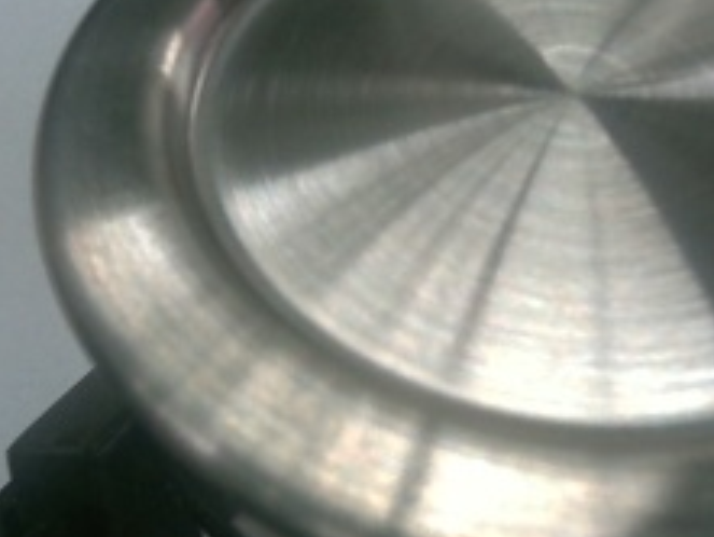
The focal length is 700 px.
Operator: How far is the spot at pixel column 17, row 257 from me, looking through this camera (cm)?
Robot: Somewhere near 21.3 cm.
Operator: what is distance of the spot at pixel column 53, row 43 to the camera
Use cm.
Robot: The spot at pixel column 53, row 43 sits about 27.8 cm away.
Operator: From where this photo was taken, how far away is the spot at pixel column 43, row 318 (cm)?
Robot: Depth: 19.7 cm.
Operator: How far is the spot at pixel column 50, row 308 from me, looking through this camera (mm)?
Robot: Estimated at 199 mm.
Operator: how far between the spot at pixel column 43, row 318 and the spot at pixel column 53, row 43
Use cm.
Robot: They're about 12.8 cm apart.
